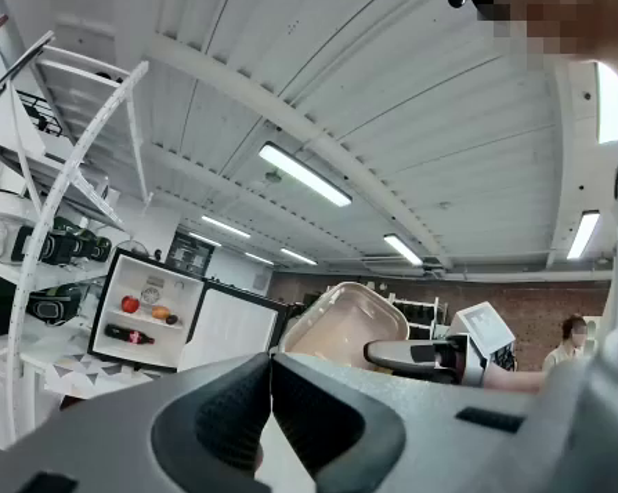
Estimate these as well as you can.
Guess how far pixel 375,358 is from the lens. Maybe 21.9 centimeters.
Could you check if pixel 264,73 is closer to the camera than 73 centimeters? nope
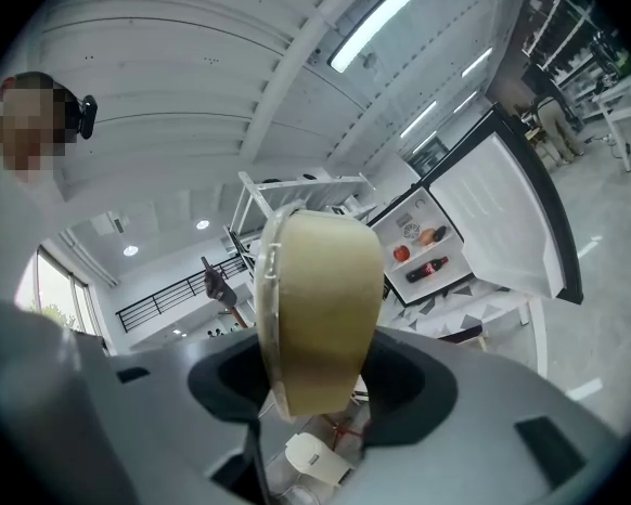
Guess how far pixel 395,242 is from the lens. Maybe 87.5 centimeters.
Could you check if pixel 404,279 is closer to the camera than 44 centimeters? nope
